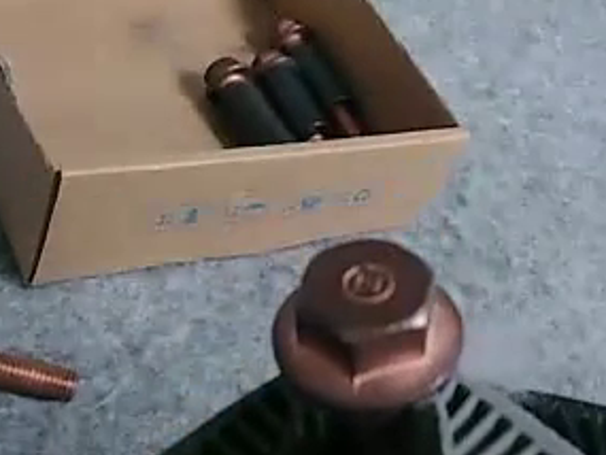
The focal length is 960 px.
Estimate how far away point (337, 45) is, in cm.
40.3
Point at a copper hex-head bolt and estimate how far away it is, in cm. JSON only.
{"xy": [366, 332], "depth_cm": 10.7}
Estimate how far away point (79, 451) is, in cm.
25.4
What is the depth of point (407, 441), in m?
0.118
